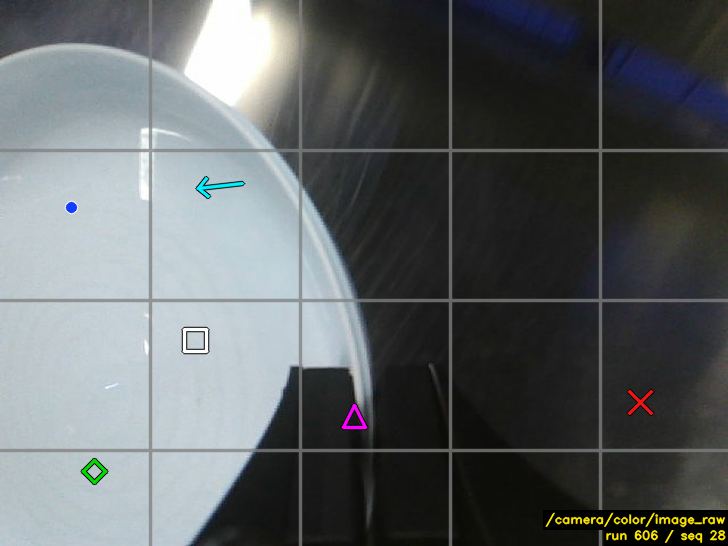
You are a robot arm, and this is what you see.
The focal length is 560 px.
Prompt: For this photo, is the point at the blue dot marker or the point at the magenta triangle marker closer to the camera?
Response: point at the magenta triangle marker

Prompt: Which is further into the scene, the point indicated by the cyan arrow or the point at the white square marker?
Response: point at the white square marker

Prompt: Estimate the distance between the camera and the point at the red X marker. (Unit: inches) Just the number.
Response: 10.3

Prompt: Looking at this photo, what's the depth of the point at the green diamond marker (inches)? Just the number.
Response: 7.5

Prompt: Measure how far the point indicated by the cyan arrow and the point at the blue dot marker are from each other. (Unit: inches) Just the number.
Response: 2.6

